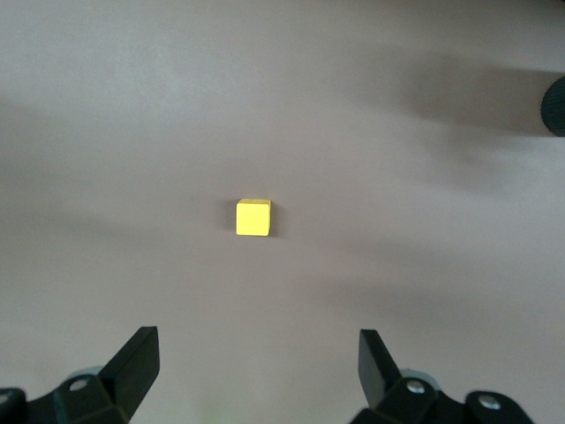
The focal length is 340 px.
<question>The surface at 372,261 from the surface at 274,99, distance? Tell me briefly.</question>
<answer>Roughly 31.2 cm.</answer>
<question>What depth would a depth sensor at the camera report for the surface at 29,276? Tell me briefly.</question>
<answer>I'd say 59.9 cm.</answer>
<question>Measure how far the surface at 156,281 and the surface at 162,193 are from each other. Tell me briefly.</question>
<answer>About 15.7 cm apart.</answer>
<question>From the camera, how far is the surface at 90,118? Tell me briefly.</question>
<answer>That's 54.5 cm.</answer>
